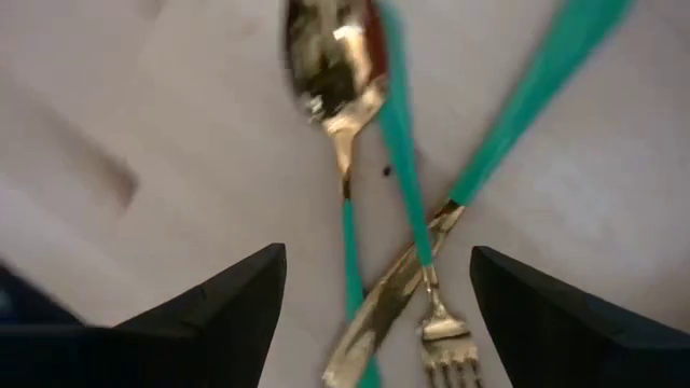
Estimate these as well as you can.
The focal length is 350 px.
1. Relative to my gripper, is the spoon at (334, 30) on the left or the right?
left
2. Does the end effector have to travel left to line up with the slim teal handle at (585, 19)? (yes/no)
no
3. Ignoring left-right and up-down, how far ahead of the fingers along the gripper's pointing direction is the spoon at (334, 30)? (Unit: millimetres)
58 mm
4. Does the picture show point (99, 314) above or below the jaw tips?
below
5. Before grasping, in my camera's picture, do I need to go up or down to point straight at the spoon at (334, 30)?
up
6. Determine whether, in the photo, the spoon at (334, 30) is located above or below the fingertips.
above
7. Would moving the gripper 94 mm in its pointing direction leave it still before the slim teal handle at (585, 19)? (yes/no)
no
